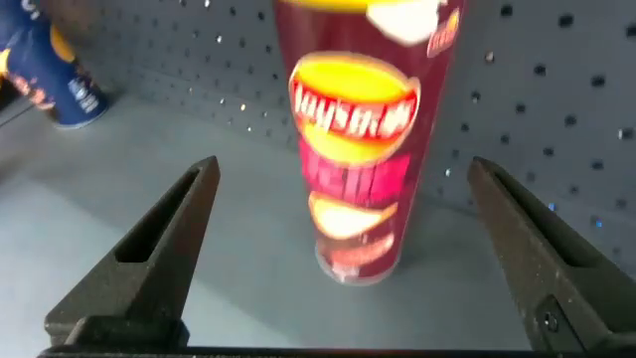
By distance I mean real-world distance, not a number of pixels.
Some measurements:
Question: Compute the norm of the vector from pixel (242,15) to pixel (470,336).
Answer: 10.8 inches

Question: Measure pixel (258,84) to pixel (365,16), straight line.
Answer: 8.1 inches

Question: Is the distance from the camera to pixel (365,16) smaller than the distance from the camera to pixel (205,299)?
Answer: yes

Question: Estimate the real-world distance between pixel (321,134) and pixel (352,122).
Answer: 0.6 inches

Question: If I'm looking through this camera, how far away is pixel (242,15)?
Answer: 9.4 inches

